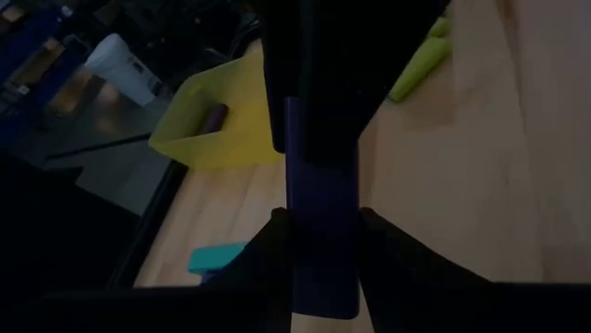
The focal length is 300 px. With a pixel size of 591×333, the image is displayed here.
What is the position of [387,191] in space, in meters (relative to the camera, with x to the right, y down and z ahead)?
(0.076, 0.021, 0.250)

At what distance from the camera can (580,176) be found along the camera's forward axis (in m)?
0.185

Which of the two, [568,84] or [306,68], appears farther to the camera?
[568,84]

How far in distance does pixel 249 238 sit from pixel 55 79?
4.701m

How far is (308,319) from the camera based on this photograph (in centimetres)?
22.6

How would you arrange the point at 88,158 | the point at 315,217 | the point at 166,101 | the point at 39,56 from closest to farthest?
the point at 315,217, the point at 166,101, the point at 88,158, the point at 39,56

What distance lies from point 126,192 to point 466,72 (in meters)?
2.507

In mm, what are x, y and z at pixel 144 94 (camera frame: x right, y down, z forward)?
(-1536, -731, 3088)

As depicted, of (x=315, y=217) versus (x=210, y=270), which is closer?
(x=315, y=217)

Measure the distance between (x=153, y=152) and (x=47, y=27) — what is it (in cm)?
233.7

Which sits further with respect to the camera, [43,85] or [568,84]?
[43,85]

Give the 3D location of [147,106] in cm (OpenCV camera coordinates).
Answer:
(-151.8, -61.2, 311.1)

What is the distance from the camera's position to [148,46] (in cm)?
265.6

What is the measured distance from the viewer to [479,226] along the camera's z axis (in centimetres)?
19.9

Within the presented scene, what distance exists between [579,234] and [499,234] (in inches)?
1.53

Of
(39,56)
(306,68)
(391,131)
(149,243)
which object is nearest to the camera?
(306,68)

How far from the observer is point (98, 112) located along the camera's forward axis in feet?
12.679

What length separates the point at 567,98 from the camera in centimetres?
21.5

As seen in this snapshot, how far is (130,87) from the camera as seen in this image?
2.994m

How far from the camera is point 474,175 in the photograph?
0.720 feet

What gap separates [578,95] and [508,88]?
0.044 metres

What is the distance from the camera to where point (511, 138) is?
22.0cm

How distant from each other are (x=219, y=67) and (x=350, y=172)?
0.361 m
